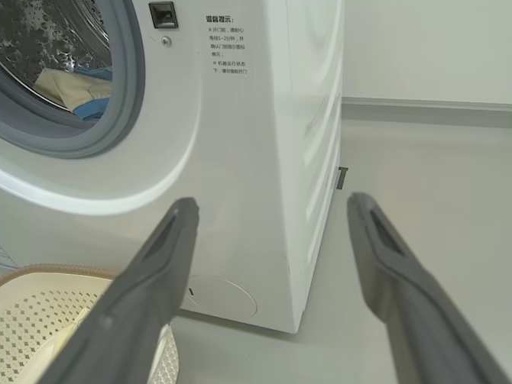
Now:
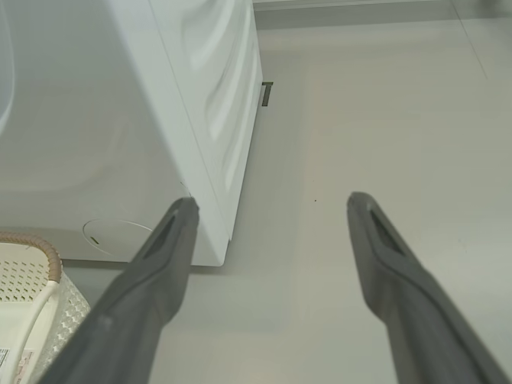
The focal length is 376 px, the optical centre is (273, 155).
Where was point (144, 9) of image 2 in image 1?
[290, 125]
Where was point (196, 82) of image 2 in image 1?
[305, 175]
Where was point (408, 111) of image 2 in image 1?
[475, 212]
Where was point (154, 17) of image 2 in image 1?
[293, 130]
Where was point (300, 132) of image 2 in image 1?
hidden
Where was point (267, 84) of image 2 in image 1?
[342, 169]
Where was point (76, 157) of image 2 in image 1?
[206, 223]
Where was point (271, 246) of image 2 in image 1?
[340, 324]
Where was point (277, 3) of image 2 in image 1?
[357, 99]
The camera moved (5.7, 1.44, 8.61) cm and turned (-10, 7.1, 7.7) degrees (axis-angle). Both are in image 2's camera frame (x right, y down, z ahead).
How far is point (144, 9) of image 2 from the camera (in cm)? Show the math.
In image 1: (290, 125)
Lens distortion: small
With the camera's turn undone = (290, 125) rotated by (10, -7.1, -7.7) degrees = (234, 58)
Shift in x = 234 - 144 = 90 px
Pixels from centre = 234 - 273 = -39 px
Depth = (focal length · move right - pixels from centre · move ahead) / shift = (376 · 5.7 - (-39) · 8.61) / 90 = (2143.2 - (-335.79)) / 90 = 2478.99 / 90 = 27.5 cm
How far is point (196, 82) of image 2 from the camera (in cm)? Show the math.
In image 1: (305, 175)
Lens distortion: small
With the camera's turn undone = (305, 175) rotated by (10, -7.1, -7.7) degrees = (256, 108)
Shift in x = 256 - 196 = 60 px
Pixels from centre = 256 - 273 = -17 px
Depth = (focal length · move right - pixels from centre · move ahead) / shift = (376 · 5.7 - (-17) · 8.61) / 60 = (2143.2 - (-146.37)) / 60 = 2289.57 / 60 = 38.2 cm
